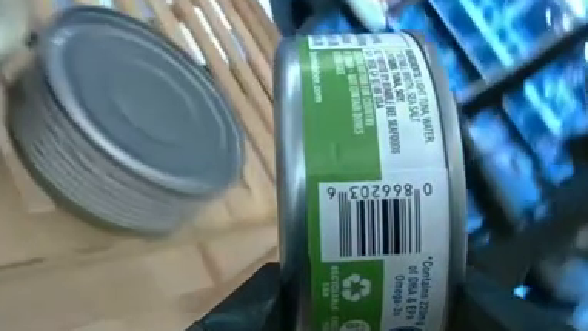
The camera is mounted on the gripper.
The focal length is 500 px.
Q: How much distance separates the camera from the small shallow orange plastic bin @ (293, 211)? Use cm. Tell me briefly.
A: I can't find the small shallow orange plastic bin in this picture.
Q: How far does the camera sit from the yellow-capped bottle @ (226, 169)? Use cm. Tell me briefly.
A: I'd need a view that shows the yellow-capped bottle, and this one doesn't.
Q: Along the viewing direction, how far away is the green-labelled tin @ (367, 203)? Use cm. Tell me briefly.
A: In camera coordinates, the green-labelled tin @ (367, 203) has a depth of 8.8 cm.
